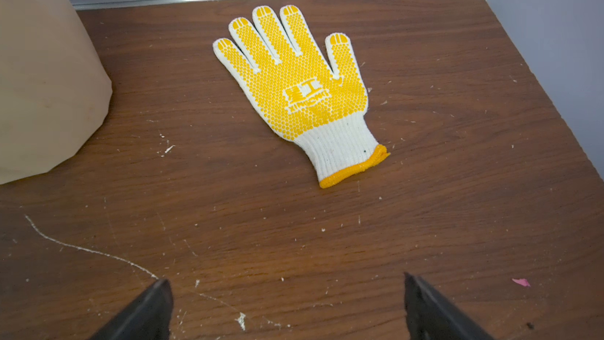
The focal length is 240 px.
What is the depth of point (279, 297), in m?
0.198
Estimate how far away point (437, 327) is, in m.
0.071
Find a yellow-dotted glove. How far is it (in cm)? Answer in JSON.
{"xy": [307, 98], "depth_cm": 26.3}
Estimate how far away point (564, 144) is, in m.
0.270
